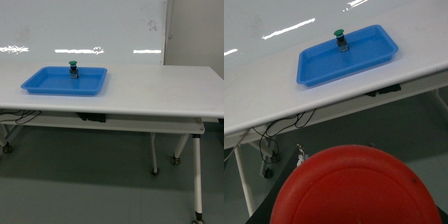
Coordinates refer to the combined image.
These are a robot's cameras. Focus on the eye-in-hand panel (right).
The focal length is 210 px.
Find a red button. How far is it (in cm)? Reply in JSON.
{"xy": [354, 187], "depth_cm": 7.1}
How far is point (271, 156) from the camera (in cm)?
144.7
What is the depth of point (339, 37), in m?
0.738
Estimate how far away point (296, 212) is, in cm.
6.9
